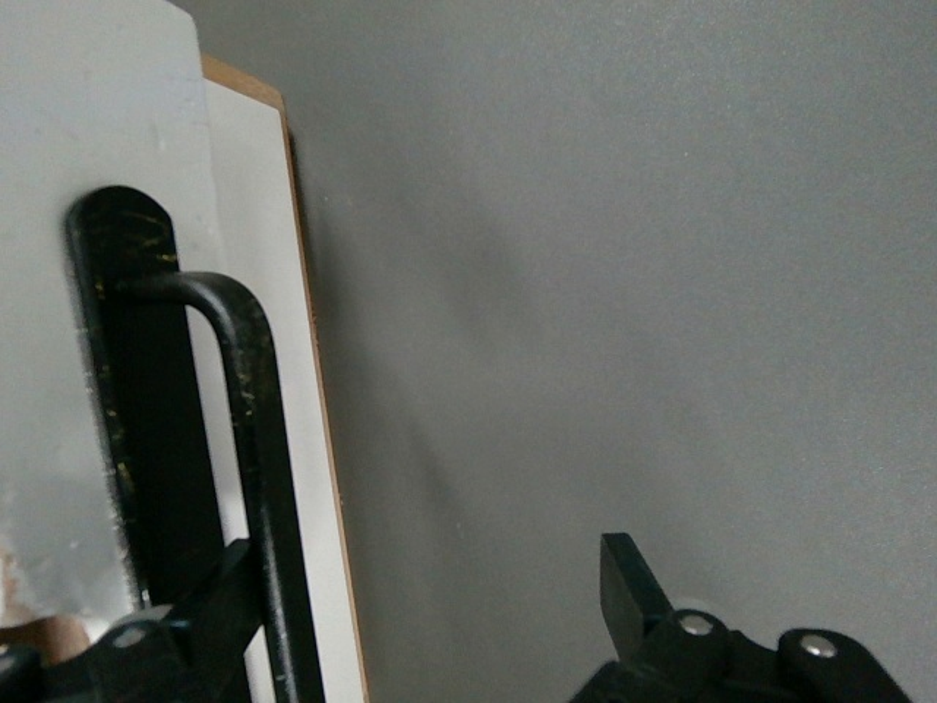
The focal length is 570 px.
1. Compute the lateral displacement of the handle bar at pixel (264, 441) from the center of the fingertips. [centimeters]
left by 3.8 centimeters
